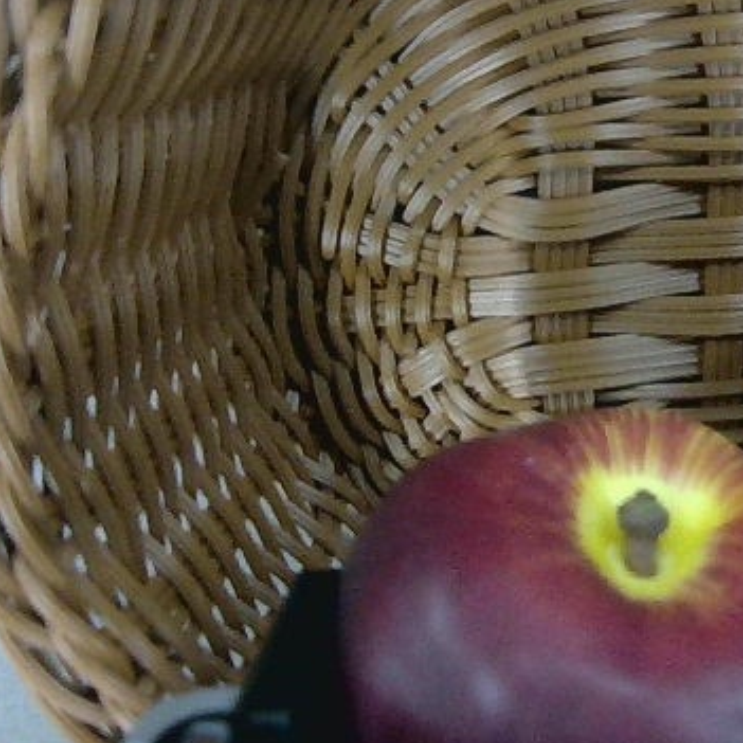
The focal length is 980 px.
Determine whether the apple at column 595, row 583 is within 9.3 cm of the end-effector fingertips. yes
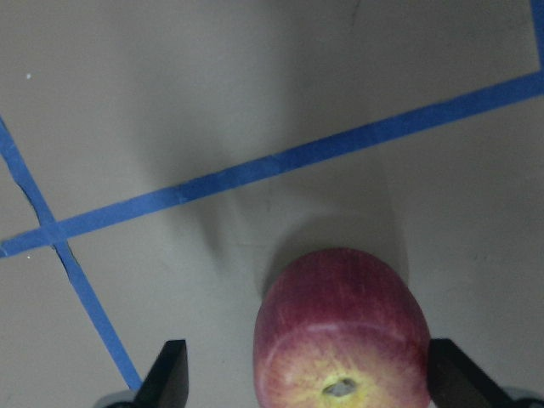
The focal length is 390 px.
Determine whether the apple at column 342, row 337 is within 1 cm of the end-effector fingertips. no
